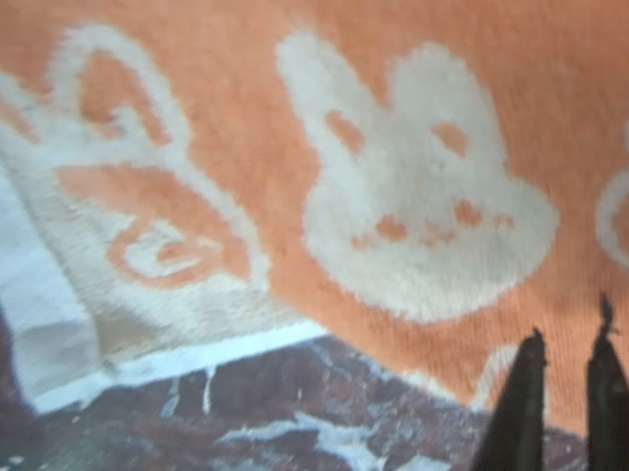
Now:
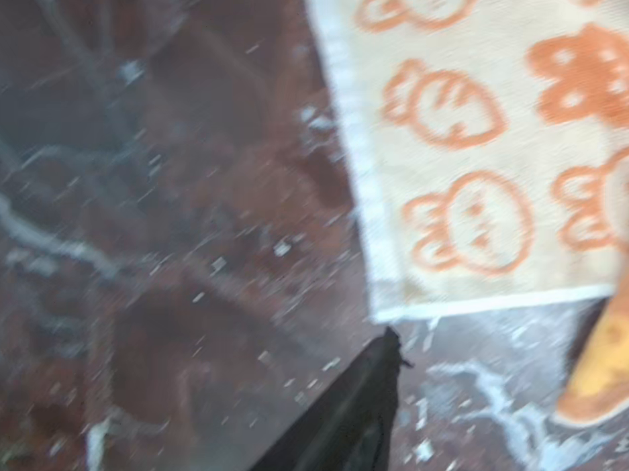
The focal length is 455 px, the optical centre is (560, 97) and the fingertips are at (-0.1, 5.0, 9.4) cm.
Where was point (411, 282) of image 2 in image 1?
[119, 317]
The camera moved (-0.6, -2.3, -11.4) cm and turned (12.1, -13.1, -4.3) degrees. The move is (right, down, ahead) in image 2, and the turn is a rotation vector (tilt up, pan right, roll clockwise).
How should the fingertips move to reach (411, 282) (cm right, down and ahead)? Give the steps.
Same point in image 1: (119, 317)
Lens distortion: small
Without the rotation = (119, 317) rotated by (-12.1, 13.1, 4.3) degrees = (235, 366)
Disparity in x = 235 - 411 = -176 px
Pixels from centre = 235 - 560 = -325 px
Depth = (focal length × move right - pixels from centre × move ahead) / disparity = (455 × (-0.6) - (-325) × (-11.4)) / (-176) = (-273 - 3705) / (-176) = -3978 / (-176) = 22.6 cm
Right of the camera ≈ -7.4 cm
Down from the camera ≈ 8.6 cm
From the fingertips = (right, down, depth) - fingertips = (-7.4, 8.6, 22.6) - (-0.1, 5.0, 9.4) = (-7.3, 3.6, 13.2) cm
Between the fingers? no
